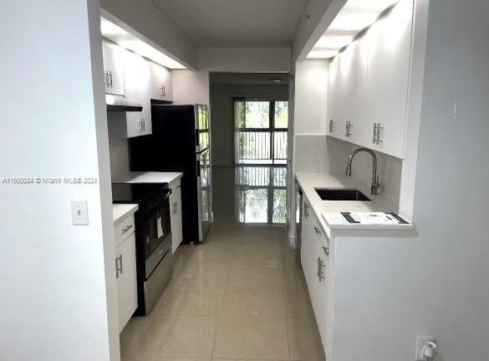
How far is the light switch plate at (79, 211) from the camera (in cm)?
179.8
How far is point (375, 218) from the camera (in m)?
1.93
